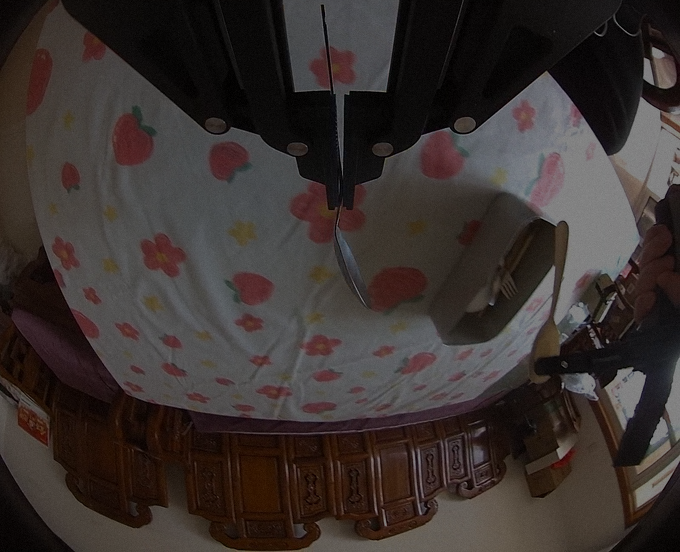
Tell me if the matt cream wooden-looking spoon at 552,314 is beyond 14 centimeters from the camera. Yes.
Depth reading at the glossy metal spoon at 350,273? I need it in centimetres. About 14.3 centimeters.
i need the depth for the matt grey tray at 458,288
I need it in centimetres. About 29.6 centimeters.
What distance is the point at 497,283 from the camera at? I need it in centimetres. About 31.0 centimeters.
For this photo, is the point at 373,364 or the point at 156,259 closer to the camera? The point at 156,259.
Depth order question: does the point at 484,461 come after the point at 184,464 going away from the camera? Yes.
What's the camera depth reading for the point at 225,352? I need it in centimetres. About 34.8 centimeters.
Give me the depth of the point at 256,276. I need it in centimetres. About 26.8 centimeters.
